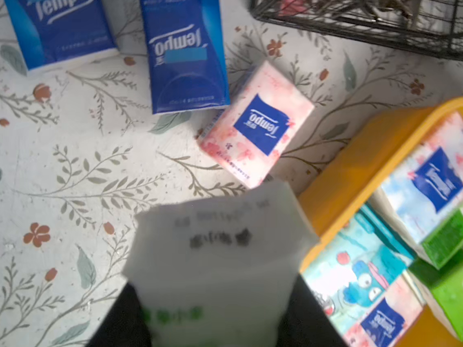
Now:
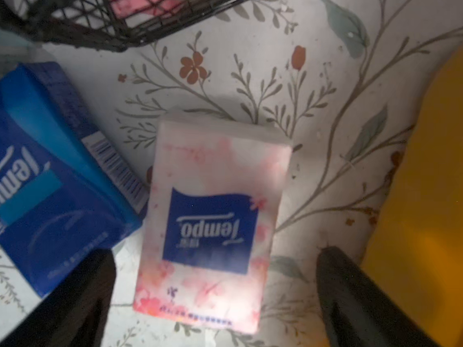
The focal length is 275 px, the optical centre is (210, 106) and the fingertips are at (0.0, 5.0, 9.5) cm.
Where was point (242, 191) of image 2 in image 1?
[286, 113]
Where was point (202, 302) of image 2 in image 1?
[240, 159]
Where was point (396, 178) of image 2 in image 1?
[341, 154]
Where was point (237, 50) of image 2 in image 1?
[299, 52]
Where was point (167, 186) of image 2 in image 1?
[255, 91]
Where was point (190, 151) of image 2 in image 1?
[274, 81]
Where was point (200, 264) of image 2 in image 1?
[250, 138]
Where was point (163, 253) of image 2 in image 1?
[235, 123]
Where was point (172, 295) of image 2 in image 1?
[228, 148]
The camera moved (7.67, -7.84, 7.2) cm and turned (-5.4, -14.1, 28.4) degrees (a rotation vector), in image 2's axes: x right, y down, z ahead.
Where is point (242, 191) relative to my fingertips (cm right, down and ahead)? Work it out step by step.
Same point in image 1: (286, 113)
Lens distortion: small
Without the rotation = (286, 113) rotated by (5.4, 14.1, -28.4) degrees = (351, 28)
Disparity in y = 28 - 191 = -163 px
Pixels from centre = 28 - 106 = -78 px
Depth = (focal length · move down - pixels from centre · move ahead) / disparity = (275 · (-7.84) - (-78) · 7.2) / (-163) = (-2156 - (-561.6)) / (-163) = -1594.4 / (-163) = 9.8 cm
Right of the camera ≈ 1.2 cm
Down from the camera ≈ 2.8 cm
From the fingertips = (right, down, depth) - fingertips = (1.2, 2.8, 9.8) - (0.0, 5.0, 9.5) = (1.2, -2.2, 0.3) cm
Is that point where the fingertips would close? no
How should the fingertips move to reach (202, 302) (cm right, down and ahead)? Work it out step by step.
Same point in image 1: (240, 159)
Lens distortion: small
Without the rotation = (240, 159) rotated by (5.4, 14.1, -28.4) degrees = (325, 97)
Disparity in y = 97 - 302 = -205 px
Pixels from centre = 97 - 106 = -9 px
Depth = (focal length · move down - pixels from centre · move ahead) / disparity = (275 · (-7.84) - (-9) · 7.2) / (-205) = (-2156 - (-64.8)) / (-205) = -2091.2 / (-205) = 10.2 cm
Right of the camera ≈ -0.3 cm
Down from the camera ≈ 6.8 cm
From the fingertips = (right, down, depth) - fingertips = (-0.3, 6.8, 10.2) - (0.0, 5.0, 9.5) = (-0.3, 1.8, 0.7) cm
Is that point where the fingertips would close? no
